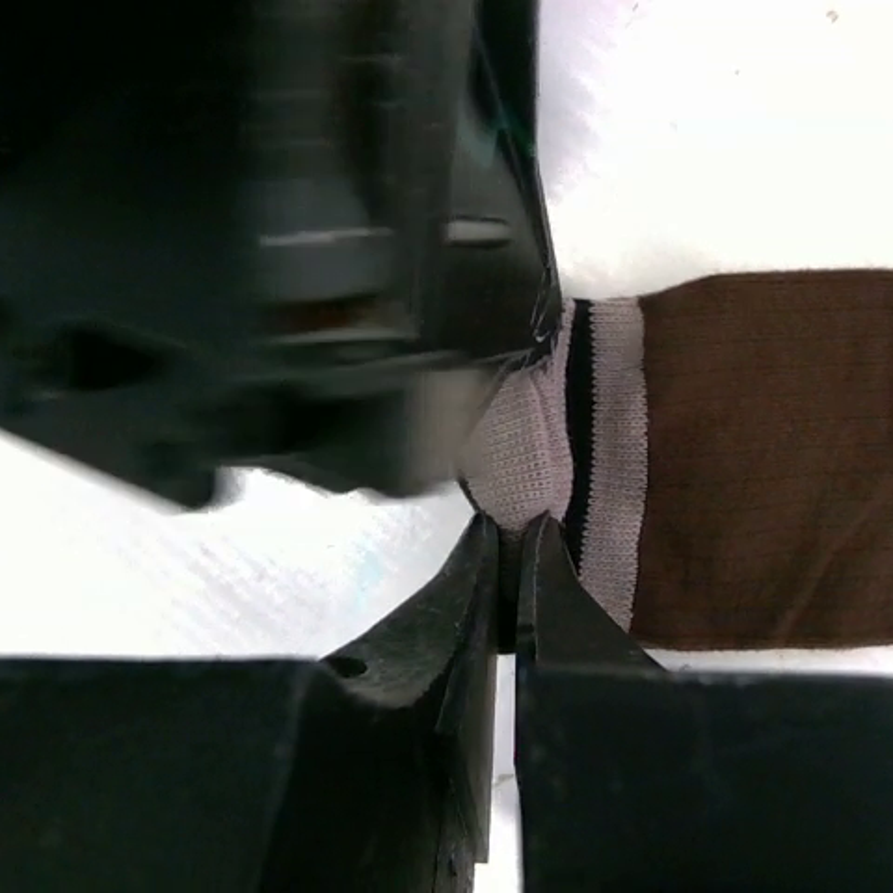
viewer distance to the brown fabric at pixel (x=886, y=451):
15.3 centimeters
